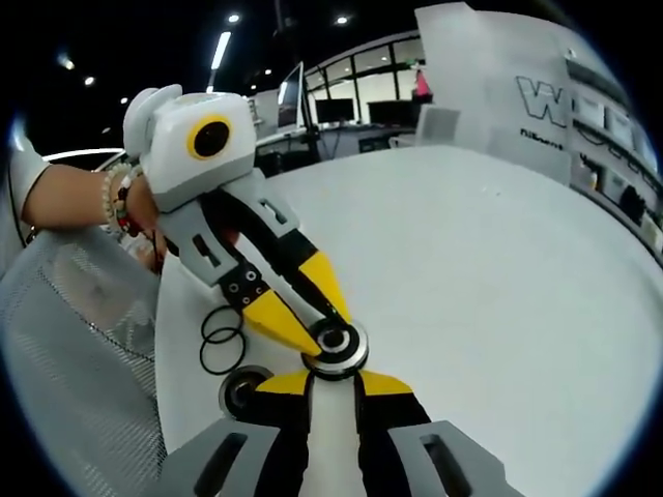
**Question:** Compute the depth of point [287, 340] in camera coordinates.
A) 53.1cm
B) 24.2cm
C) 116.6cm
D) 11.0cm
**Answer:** D)

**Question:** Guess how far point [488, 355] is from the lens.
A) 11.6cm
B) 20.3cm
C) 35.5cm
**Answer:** A)

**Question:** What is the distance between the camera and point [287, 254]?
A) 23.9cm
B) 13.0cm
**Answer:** B)

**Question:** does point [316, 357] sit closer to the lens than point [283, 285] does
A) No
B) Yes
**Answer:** B)

